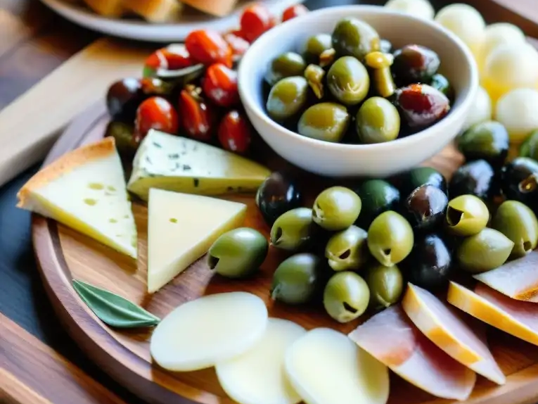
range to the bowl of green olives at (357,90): 22.2 inches.
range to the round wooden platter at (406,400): 19.7 inches.
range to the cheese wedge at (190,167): 23.3 inches.
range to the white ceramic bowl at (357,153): 21.9 inches.
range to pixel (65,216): 22.4 inches.
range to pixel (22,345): 20.9 inches.
